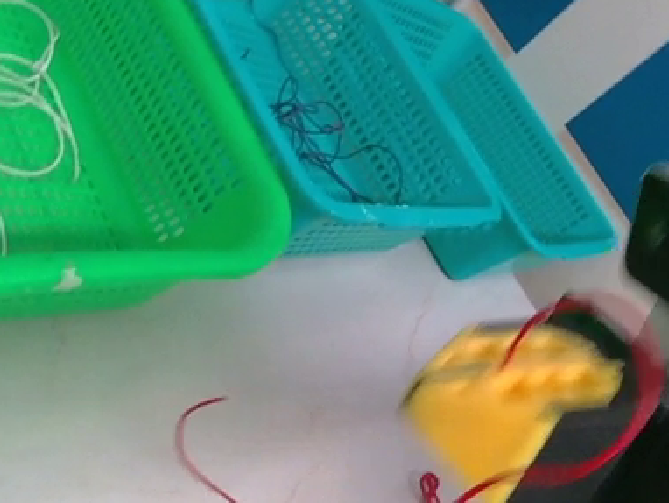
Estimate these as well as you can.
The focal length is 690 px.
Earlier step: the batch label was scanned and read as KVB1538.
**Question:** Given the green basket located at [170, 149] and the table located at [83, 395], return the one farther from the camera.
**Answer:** The green basket

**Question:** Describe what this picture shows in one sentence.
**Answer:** Plastic baskets, some with pieces of wire or cord inside, sit on a white surface, with a blurry yellow object and a red cord in the lower right.

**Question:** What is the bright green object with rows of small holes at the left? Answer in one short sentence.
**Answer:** It is a plastic basket.

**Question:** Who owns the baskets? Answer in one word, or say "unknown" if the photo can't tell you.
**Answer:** Unknown

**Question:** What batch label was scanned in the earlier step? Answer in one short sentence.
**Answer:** The batch label scanned was KVB1538.

